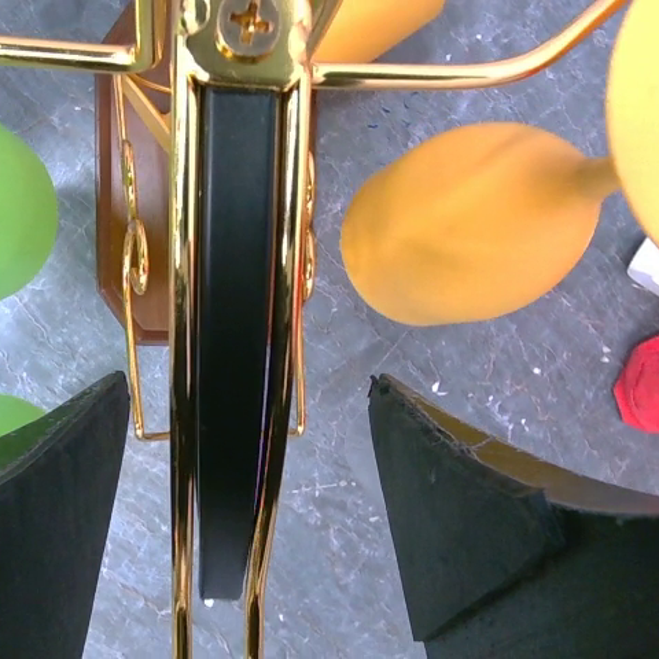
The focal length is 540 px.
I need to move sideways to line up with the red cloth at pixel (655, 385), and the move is 26.5 centimeters to the right.
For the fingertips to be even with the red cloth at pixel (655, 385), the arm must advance 10.9 centimeters.
